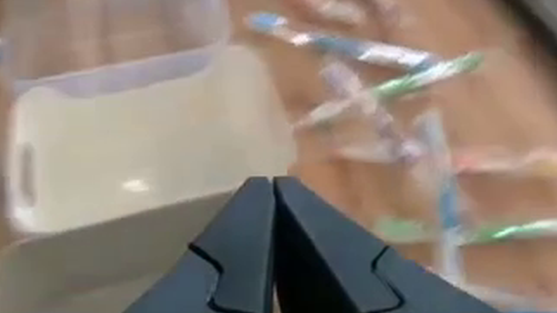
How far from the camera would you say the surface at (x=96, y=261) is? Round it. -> about 39cm
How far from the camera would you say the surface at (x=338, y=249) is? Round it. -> about 8cm
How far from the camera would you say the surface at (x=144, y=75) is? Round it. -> about 46cm
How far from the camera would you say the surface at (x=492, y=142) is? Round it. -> about 50cm
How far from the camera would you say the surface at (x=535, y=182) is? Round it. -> about 47cm
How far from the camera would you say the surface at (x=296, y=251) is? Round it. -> about 9cm
